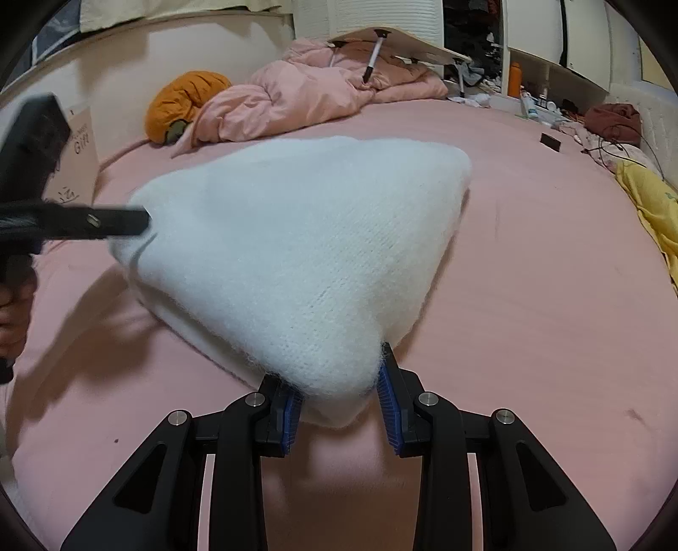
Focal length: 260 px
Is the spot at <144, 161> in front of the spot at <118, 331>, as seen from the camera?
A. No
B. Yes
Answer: A. No
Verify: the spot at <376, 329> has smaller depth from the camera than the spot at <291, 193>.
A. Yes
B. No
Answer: A. Yes
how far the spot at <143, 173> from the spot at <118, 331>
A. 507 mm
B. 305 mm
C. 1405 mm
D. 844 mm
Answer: A. 507 mm
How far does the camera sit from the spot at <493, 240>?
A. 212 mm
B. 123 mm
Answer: A. 212 mm
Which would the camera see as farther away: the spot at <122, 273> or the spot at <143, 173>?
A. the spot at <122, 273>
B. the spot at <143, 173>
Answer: B. the spot at <143, 173>
